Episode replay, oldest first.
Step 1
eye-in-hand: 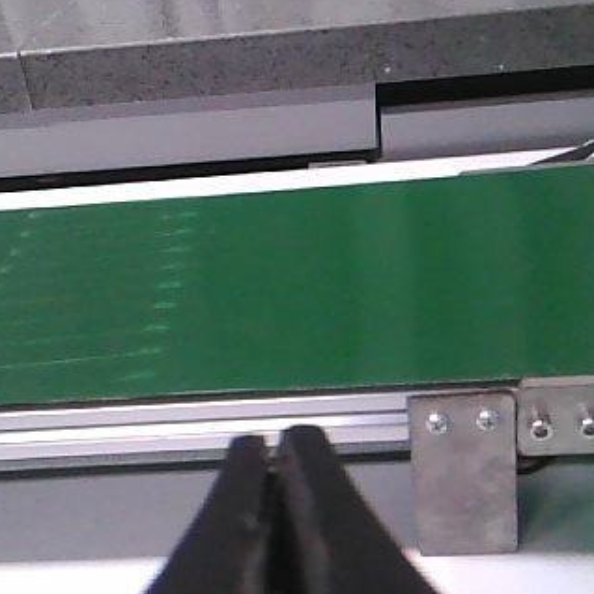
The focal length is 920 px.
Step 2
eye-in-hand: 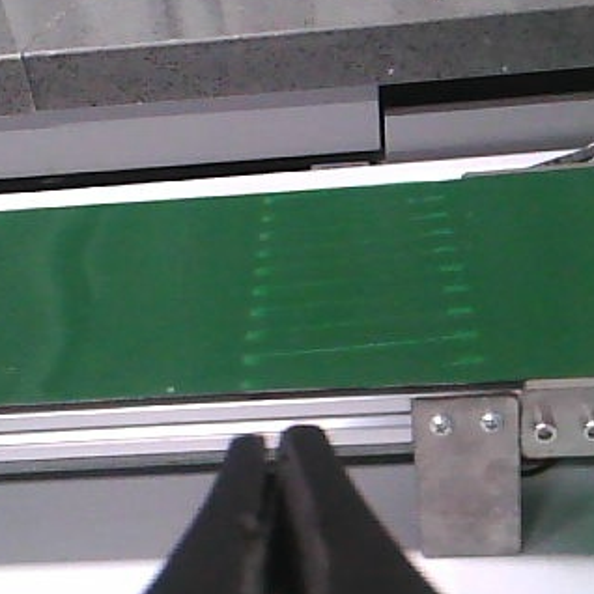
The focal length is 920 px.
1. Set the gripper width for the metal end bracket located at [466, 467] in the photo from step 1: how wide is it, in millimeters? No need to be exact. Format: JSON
{"value_mm": 34}
